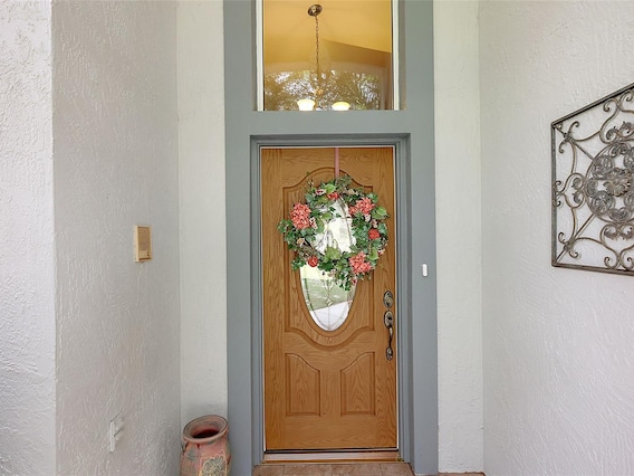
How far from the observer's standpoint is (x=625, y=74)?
1.01 m

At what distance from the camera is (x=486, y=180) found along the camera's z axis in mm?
1802

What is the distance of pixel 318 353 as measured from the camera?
204 cm

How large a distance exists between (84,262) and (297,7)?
1875 millimetres

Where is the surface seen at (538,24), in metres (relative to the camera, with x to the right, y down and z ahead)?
(0.94, -0.91, 1.38)

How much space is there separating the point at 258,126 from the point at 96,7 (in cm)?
84

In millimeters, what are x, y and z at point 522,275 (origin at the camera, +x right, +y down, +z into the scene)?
(951, 173, 1496)

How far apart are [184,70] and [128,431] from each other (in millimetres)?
1849

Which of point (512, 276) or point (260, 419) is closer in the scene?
point (512, 276)

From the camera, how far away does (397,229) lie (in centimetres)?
199

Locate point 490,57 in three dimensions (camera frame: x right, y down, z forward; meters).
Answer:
(0.93, -0.97, 1.74)

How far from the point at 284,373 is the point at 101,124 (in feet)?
5.38

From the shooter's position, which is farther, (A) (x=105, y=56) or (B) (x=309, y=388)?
(B) (x=309, y=388)

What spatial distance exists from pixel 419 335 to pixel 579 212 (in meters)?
1.00

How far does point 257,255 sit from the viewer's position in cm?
195

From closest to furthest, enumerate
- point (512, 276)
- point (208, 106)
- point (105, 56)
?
point (105, 56) → point (512, 276) → point (208, 106)

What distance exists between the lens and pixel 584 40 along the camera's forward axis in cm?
115

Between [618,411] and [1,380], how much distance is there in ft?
6.21

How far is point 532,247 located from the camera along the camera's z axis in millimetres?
1421

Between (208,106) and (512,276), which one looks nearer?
(512,276)

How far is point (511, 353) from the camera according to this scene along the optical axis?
5.21ft

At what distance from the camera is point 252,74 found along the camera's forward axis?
187 cm

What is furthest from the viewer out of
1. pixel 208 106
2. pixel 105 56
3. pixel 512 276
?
pixel 208 106
